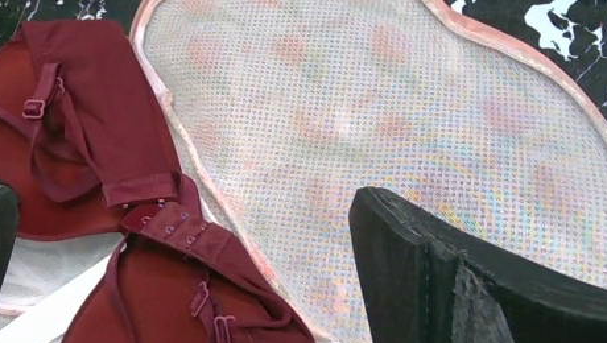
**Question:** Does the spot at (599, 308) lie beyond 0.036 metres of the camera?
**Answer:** Yes

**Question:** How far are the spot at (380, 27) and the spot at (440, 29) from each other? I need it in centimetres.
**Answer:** 3.4 centimetres

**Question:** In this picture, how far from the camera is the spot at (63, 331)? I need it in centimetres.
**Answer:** 28.4 centimetres

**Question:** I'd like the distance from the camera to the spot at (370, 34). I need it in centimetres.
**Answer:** 35.2 centimetres

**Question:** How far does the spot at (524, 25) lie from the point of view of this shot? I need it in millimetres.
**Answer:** 349 millimetres

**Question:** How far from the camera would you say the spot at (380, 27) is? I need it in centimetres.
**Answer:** 35.3 centimetres

